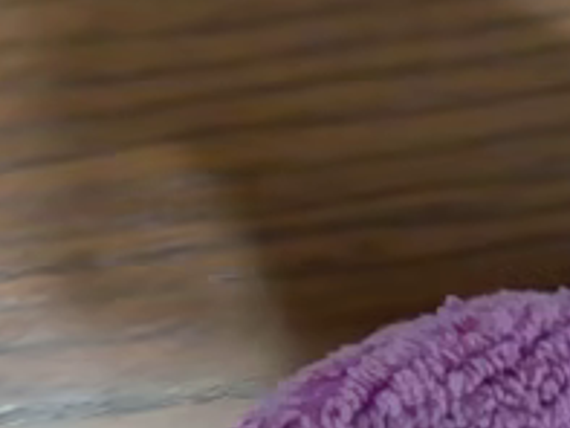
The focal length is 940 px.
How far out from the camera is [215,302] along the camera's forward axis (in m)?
0.149

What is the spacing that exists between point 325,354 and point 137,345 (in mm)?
30

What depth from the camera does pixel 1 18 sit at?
0.143m

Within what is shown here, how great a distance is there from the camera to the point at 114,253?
0.147m

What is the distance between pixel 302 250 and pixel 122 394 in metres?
0.036

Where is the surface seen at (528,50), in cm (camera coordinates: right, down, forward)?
(3.9, -2.6, 15.0)

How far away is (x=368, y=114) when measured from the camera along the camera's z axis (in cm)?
14.8

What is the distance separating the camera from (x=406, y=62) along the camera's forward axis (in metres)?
0.148

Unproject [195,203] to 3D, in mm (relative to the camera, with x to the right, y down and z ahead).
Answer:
(-14, -2, 147)

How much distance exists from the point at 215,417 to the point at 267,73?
5.5cm

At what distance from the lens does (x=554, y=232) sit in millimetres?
152

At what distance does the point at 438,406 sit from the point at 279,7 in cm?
6.5

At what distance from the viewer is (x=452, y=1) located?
0.148 m

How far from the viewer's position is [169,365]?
14.9cm

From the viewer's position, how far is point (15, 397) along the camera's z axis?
0.147 m

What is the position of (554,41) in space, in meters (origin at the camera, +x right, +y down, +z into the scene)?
(0.043, -0.028, 0.150)
